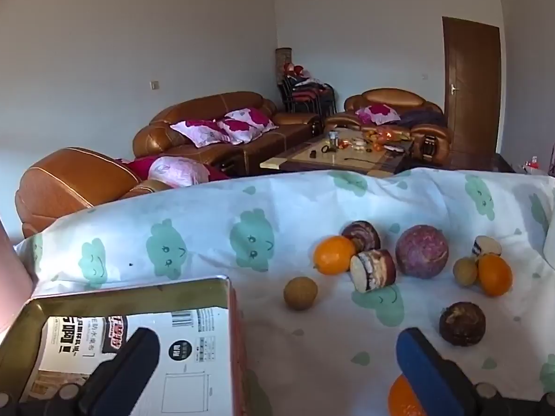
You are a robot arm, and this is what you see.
If the image were flipped top-to-bottom, would the round olive-brown fruit near (465, 269) lie to the right or left of the brown fruit near (301, 291)?
Answer:
Right
Assuming the lens faces south, is the brown fruit near (301, 291) east or west of the round olive-brown fruit near (465, 269)?
Answer:
East
